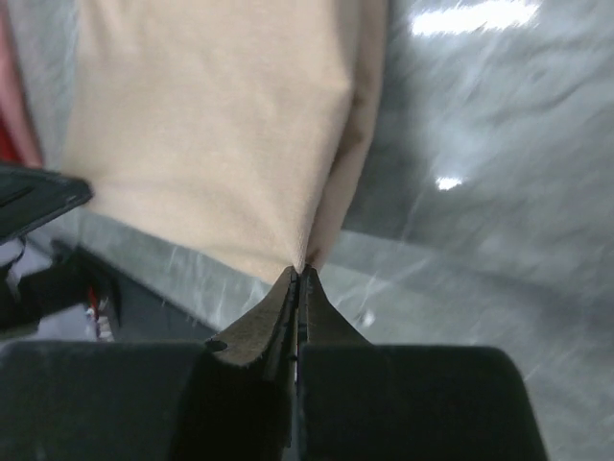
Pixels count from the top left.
Between the spot at (450,256) and the spot at (170,278), which is nearer the lens? -> The spot at (450,256)
Between the spot at (462,21) and the spot at (111,231), which is nearer the lens? -> The spot at (462,21)
Between the spot at (401,115) and the spot at (600,245), which is nearer the lens? -> The spot at (600,245)
Depth reading at the spot at (166,395)? No need to be exact. Don't use digits. -> Thirty-one millimetres
